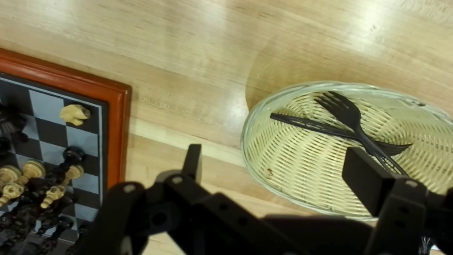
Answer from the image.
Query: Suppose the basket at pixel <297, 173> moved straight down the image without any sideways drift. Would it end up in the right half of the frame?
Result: Yes
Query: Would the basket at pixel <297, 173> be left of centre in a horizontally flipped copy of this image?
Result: Yes
